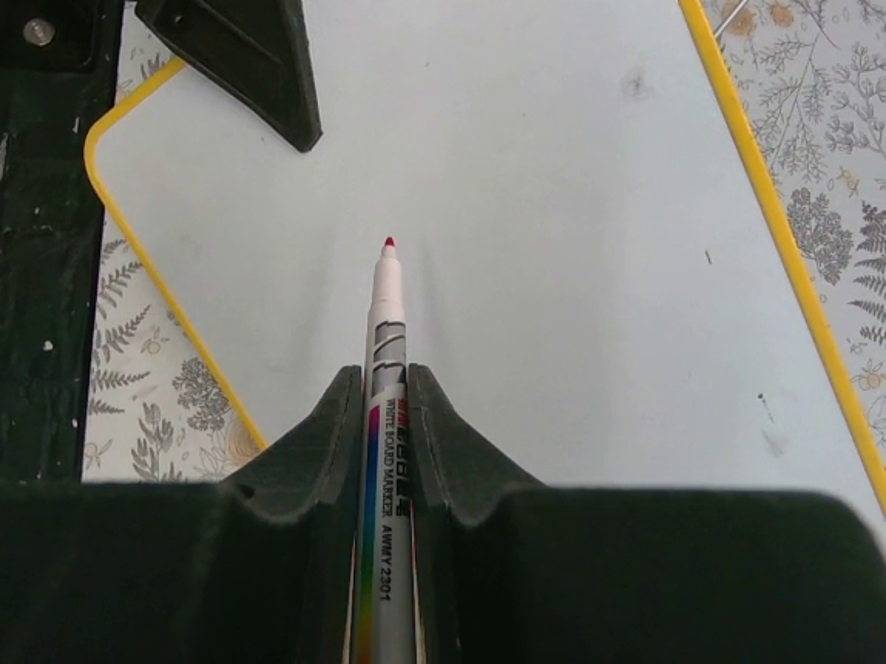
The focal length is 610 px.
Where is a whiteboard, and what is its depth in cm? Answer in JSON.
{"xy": [602, 309], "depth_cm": 24.3}
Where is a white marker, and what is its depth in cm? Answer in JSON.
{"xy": [383, 636], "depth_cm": 9.3}
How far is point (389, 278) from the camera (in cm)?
16.8
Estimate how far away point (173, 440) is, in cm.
38.2
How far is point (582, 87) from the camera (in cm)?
21.6
